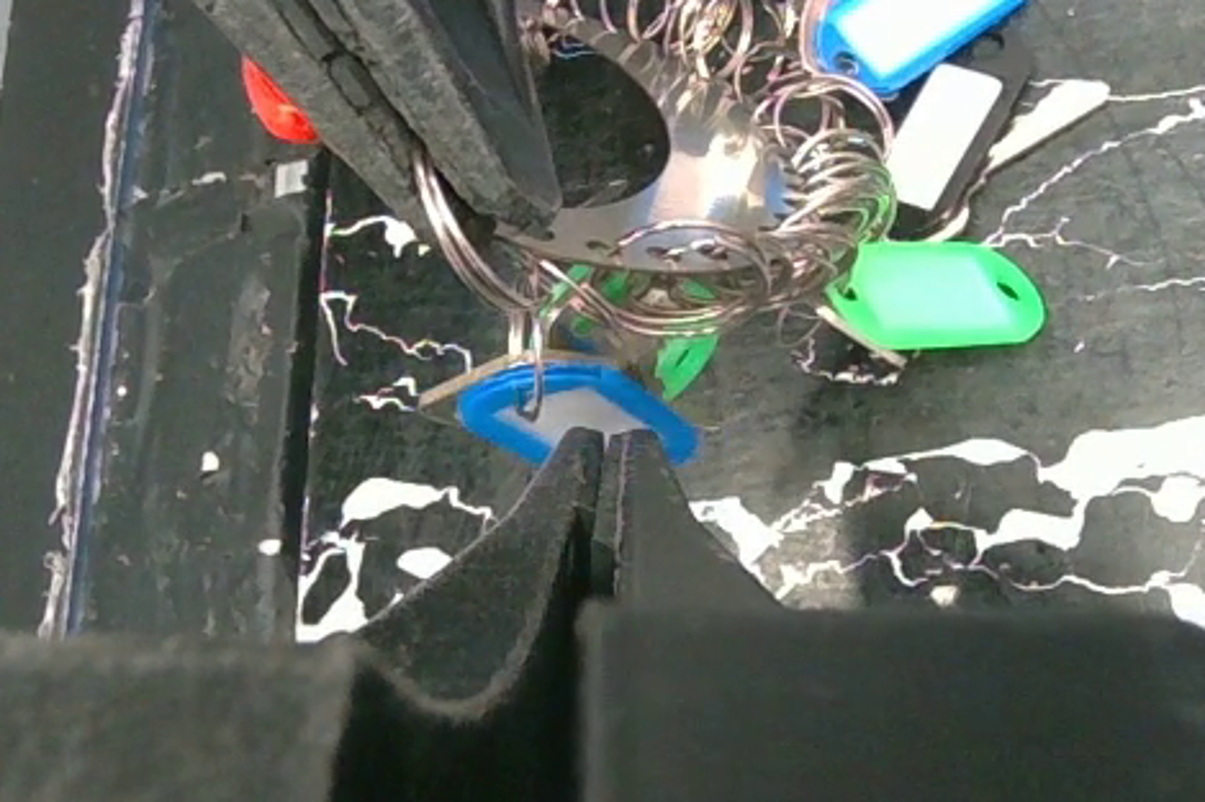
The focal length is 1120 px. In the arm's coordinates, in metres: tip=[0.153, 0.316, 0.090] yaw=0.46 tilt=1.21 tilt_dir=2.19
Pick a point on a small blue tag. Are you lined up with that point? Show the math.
Small blue tag: at (597, 399)
Where the gripper would land if lowered straight down: (770, 517)
Error right in the picture ≈ -0.001 m
Error up in the picture ≈ 0.007 m
Picture right, in the arm's axes = (cos(yaw), sin(yaw)) = (cos(0.46), sin(0.46)) = (0.896, 0.444)
Picture up, in the arm's axes = (-sin(yaw), cos(yaw)) = (-0.444, 0.896)
Move = error right × picture right + error up × picture up = -0.001 × (0.896, 0.444) + 0.007 × (-0.444, 0.896) = (-0.004, 0.006) m
Target = tip + move = (0.153, 0.316) + (-0.004, 0.006) = (0.149, 0.322) m
Distance to move = √((-0.004)² + 0.006²) = 0.007 m
Lined up (within 0.02 m)? 0.007 < 0.02, so yes
